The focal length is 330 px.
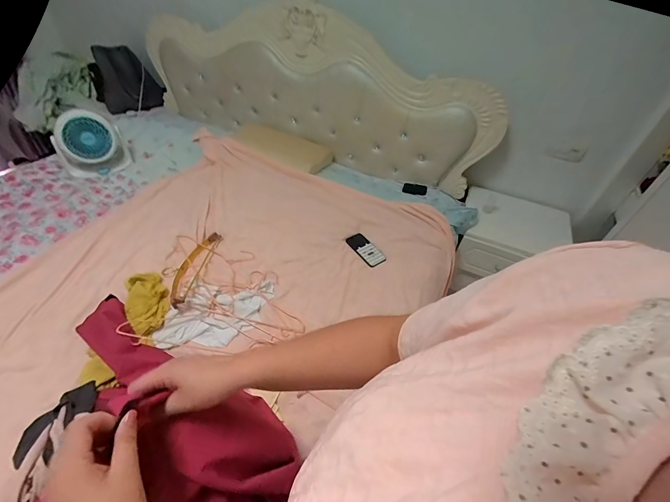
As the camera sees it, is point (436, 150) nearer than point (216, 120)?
Yes

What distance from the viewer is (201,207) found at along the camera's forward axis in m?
1.187

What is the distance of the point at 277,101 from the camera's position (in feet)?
4.847

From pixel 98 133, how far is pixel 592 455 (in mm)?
1558

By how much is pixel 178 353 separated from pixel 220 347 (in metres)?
0.103

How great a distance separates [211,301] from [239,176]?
58.7 cm

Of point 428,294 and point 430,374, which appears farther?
point 428,294

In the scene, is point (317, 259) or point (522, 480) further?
point (317, 259)

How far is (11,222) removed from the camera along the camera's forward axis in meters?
1.075

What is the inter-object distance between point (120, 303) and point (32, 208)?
1.964 ft

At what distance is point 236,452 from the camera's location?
0.388m

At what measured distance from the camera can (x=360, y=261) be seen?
114.8 cm

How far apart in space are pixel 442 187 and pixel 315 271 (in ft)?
2.367

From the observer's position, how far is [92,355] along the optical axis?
2.683ft

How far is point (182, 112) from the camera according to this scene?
1.716 meters

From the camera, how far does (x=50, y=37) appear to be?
1.640m

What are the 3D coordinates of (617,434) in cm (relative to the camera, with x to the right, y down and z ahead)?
(12.4, 8.1, 14.5)

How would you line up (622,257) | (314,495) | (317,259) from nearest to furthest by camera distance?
(622,257)
(314,495)
(317,259)

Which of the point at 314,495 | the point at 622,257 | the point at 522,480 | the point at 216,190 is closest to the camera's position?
the point at 522,480

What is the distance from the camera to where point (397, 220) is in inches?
48.56

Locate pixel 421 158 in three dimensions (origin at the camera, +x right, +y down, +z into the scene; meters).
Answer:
(0.357, -0.382, 1.365)

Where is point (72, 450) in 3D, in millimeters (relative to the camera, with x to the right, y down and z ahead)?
(-203, 154, 255)

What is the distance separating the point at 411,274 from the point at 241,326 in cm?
58.5
